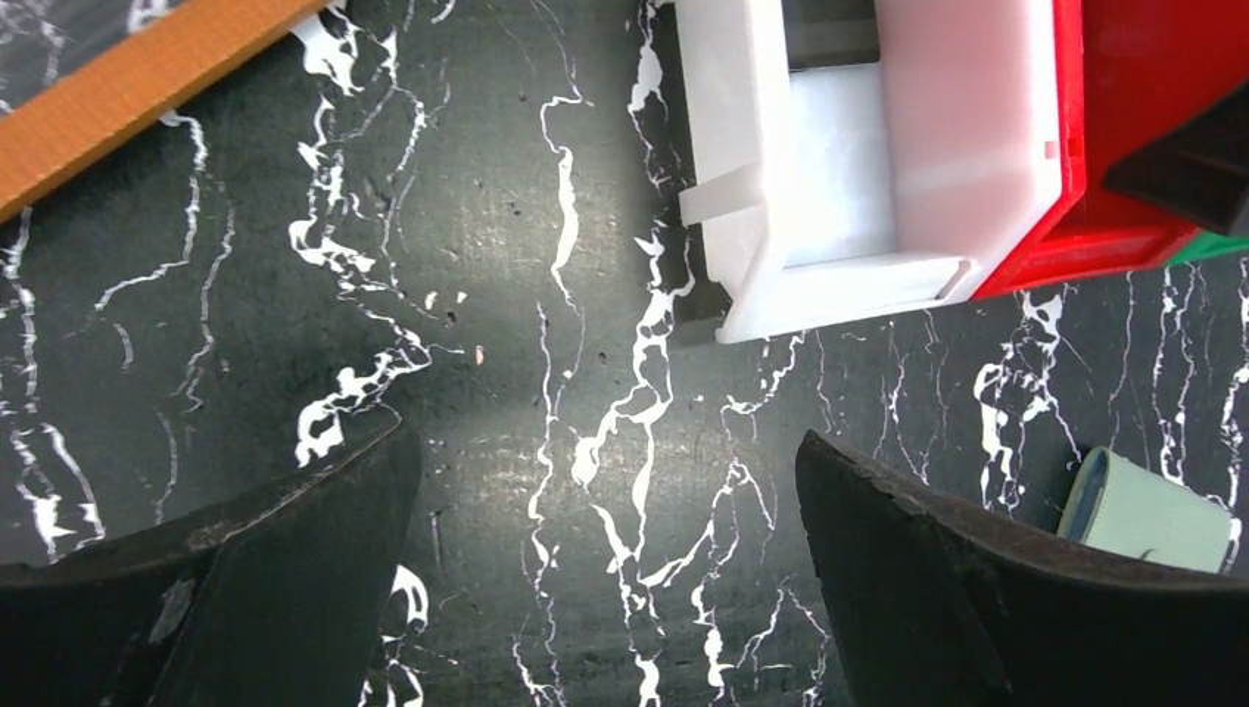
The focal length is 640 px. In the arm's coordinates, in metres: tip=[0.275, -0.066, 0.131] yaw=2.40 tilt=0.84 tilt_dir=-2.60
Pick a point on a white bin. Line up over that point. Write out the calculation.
White bin: at (744, 221)
Going straight down, the gripper lands at: (519, 381)
Offset right in the picture ≈ 0.072 m
Offset up in the picture ≈ 0.061 m
Picture right, in the arm's axes = (cos(yaw), sin(yaw)) = (cos(2.40), sin(2.40)) = (-0.737, 0.675)
Picture up, in the arm's axes = (-sin(yaw), cos(yaw)) = (-0.675, -0.737)
Move = offset right * picture right + offset up * picture up = 0.072 * (-0.737, 0.675) + 0.061 * (-0.675, -0.737) = (-0.094, 0.004) m
Target = tip + move = (0.275, -0.066) + (-0.094, 0.004) = (0.181, -0.062) m
Distance to move = sqrt((-0.094)^2 + 0.004^2) = 0.094 m
Lined up before the move (within 0.02 m)? 0.094 >= 0.02, so no
